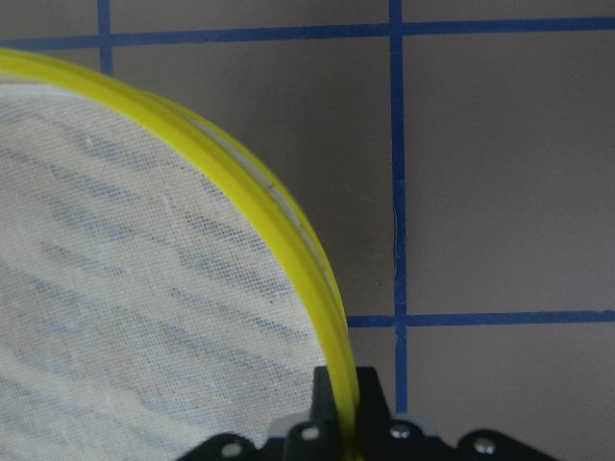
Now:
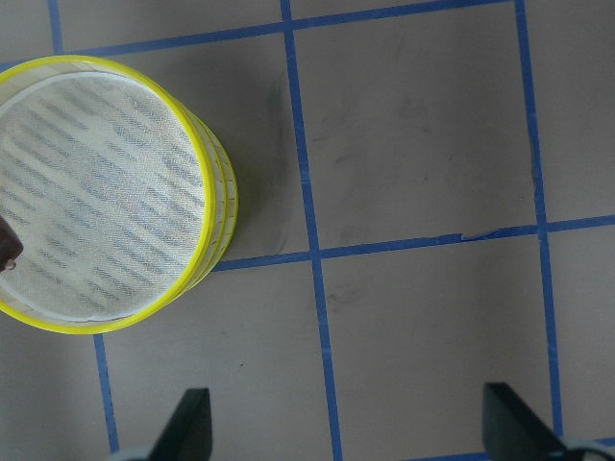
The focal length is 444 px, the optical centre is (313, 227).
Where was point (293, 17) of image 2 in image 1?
[113, 31]
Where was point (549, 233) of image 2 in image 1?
[408, 328]
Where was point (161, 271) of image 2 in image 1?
out of view
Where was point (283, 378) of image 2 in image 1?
out of view
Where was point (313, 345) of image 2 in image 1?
hidden
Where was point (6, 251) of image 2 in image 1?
out of view
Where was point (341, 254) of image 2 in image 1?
hidden
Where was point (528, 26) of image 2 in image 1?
[404, 70]
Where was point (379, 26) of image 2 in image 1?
[218, 52]
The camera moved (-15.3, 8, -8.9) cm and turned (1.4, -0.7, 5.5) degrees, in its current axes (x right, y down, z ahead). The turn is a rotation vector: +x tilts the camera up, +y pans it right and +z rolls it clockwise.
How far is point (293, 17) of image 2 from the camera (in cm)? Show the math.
Match in image 1: (113, 31)
Lens distortion: small
With the camera's turn undone = (113, 31) rotated by (-1.4, 0.7, -5.5) degrees = (104, 64)
Disparity in x = 104 - 293 = -189 px
Pixels from centre = 104 - 313 = -209 px
Depth = (focal length · move right - pixels from centre · move ahead) / disparity = (444 · (-15.3) - (-209) · (-8.9)) / (-189) = (-6793.2 - 1860.1) / (-189) = -8653.3 / (-189) = 45.8 cm
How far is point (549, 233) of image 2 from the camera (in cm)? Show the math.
Match in image 1: (408, 328)
Lens distortion: small
With the camera's turn undone = (408, 328) rotated by (-1.4, 0.7, -5.5) degrees = (424, 330)
Disparity in x = 424 - 549 = -125 px
Pixels from centre = 424 - 313 = 111 px
Depth = (focal length · move right - pixels from centre · move ahead) / disparity = (444 · (-15.3) - 111 · (-8.9)) / (-125) = (-6793.2 - (-987.9)) / (-125) = -5805.3 / (-125) = 46.4 cm
